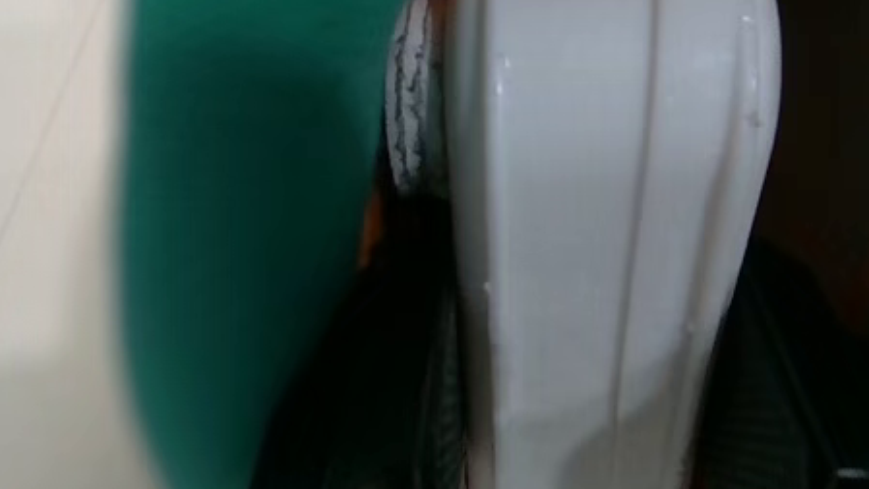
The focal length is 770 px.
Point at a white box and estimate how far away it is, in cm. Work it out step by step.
Position in the image: (608, 211)
Opposite edges: (449, 197), (757, 197)
Span in the image = 757 − 449 = 308 px
Actual span ≈ 2.7 cm
Depth = focal length × actual span / span in the image = 770 × 2.7 / 308 = 6.8 cm
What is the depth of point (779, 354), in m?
0.064
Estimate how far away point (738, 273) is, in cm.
7.0
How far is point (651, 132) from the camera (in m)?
0.063
